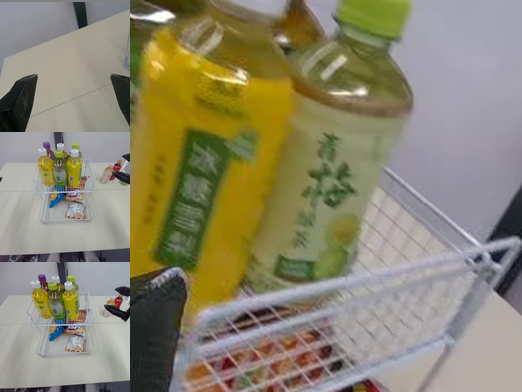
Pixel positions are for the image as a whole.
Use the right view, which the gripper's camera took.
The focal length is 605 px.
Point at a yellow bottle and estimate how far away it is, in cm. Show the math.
Location: (200, 166)
Endpoints: (135, 118), (283, 148)
Apparent span = √((283 - 135)² + (148 - 118)²) = 151 px
Physical span ≈ 6.1 cm
Distance from the camera = focal length · physical span / apparent span = 605 · 6.1 / 151 = 24.4 cm
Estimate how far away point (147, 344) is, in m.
0.083
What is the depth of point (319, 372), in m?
0.295
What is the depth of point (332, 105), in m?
0.256
